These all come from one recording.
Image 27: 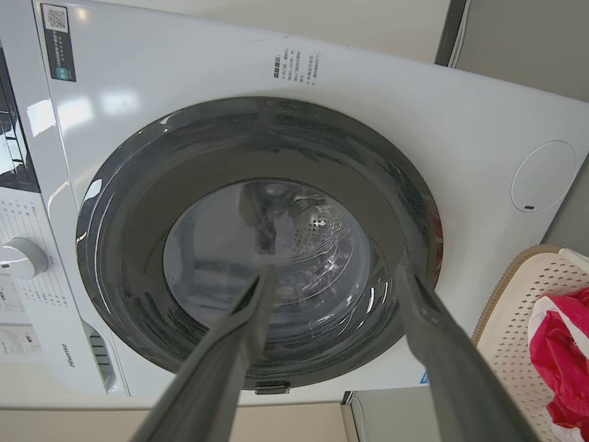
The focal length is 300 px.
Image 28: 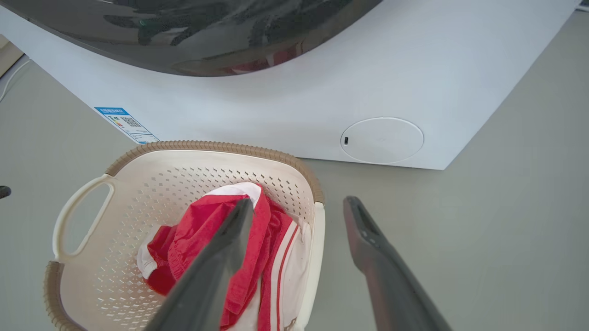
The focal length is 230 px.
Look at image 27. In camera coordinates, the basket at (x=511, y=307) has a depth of 40.9 cm.
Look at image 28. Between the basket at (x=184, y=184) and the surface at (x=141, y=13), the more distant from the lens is the basket at (x=184, y=184).
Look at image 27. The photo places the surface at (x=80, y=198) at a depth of 40.9 cm.
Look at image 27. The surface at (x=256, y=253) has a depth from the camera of 48.4 cm.
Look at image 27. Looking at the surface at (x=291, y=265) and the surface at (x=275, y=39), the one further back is the surface at (x=291, y=265).
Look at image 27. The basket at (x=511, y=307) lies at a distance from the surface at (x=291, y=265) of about 35.2 cm.
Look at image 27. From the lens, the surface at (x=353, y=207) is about 39.6 cm away.
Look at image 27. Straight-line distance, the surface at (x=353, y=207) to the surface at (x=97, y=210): 30.6 cm.
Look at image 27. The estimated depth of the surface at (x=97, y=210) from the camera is 37.7 cm.
